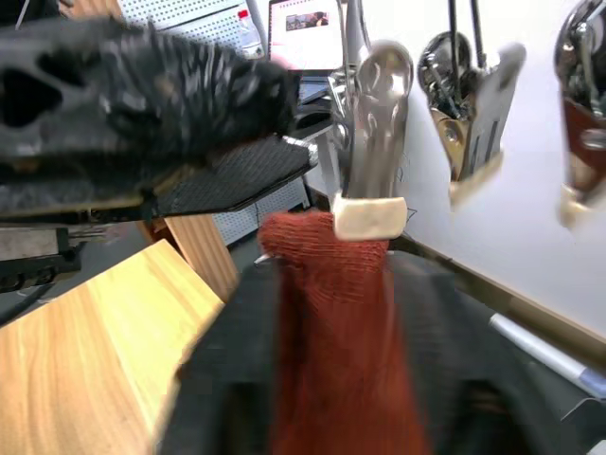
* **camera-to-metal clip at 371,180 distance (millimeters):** 87
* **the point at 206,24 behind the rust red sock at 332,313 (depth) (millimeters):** 1159
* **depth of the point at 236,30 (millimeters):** 1306
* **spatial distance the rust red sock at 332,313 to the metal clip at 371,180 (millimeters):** 35
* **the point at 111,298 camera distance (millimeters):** 426
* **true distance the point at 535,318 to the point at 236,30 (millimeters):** 1298
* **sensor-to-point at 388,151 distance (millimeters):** 84
